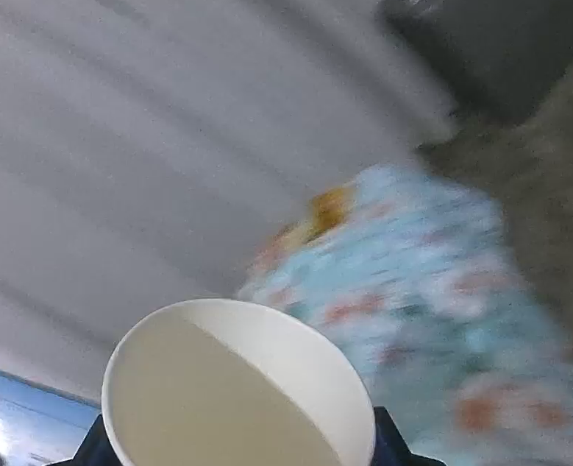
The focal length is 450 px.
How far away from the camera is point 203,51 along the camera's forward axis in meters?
1.078

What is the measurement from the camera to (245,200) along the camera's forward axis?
1269 millimetres

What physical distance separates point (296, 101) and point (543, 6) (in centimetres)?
72.9

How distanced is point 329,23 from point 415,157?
475 mm

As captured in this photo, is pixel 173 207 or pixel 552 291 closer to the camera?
pixel 552 291

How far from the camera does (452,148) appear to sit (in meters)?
1.278

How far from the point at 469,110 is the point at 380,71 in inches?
12.73

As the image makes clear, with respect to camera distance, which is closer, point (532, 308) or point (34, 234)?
point (532, 308)

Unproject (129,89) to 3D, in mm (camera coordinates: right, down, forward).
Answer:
(-389, -382, 1081)

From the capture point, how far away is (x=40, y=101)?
104.0 cm

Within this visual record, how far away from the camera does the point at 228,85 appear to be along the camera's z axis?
1126 mm

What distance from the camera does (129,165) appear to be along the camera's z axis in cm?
116.7

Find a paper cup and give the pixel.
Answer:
[236, 449]

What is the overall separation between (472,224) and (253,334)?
0.396m

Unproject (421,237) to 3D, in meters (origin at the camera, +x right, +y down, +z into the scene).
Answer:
(0.127, 0.001, 0.415)

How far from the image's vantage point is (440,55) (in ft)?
3.539

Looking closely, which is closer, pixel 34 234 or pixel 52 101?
pixel 52 101

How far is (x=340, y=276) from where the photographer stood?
46.6 cm
